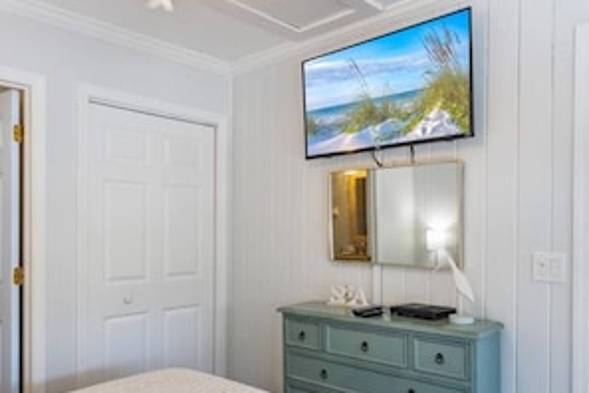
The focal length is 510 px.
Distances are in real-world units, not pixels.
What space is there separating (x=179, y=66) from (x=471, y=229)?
2.03 metres

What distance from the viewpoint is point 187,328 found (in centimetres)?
326

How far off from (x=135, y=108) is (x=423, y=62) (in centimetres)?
165

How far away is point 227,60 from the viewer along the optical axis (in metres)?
3.50

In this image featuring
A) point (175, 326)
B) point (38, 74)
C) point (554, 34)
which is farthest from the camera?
point (175, 326)

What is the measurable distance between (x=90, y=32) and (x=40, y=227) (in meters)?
1.09

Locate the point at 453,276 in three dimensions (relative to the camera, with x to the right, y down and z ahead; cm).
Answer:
(75, 39, 246)

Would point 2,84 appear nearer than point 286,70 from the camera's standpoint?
Yes

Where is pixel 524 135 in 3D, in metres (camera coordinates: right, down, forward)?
(1.00, -0.26, 2.30)

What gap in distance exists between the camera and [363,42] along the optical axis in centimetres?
277

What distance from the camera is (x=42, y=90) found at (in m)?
2.64

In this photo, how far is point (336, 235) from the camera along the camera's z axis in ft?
9.63

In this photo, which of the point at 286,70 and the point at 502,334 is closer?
the point at 502,334

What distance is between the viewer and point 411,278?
2.66 m

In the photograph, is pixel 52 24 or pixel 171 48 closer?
pixel 52 24

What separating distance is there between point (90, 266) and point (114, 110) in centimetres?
91

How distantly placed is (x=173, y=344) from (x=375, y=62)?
6.76ft

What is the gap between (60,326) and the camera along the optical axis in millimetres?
2632

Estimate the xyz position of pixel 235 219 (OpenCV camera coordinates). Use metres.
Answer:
(-0.42, 0.17, 3.53)

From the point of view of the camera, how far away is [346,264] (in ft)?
9.56

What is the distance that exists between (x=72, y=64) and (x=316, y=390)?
2.14m

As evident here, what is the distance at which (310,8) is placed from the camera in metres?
2.71

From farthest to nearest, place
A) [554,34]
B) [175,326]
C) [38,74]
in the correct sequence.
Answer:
[175,326] → [38,74] → [554,34]
